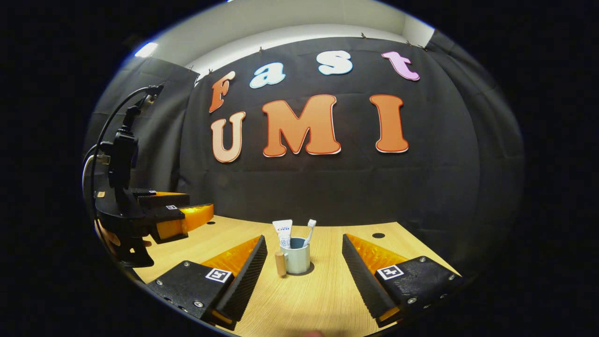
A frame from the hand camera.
**the depth at the point at x=289, y=245?**
roughly 0.334 m

**What distance separates the point at x=196, y=178 from the camera?**
roughly 0.881 m

**How far from the camera would you say the point at x=267, y=224 is?**
roughly 0.730 m

**Can you tell how much farther the camera is from the point at x=199, y=128 than from the point at x=411, y=90?**
roughly 0.400 m

**Looking at this photo, what's the depth of the point at x=329, y=67?**
roughly 0.601 m

**Distance of the point at x=197, y=96 from camera < 2 m?**
yes

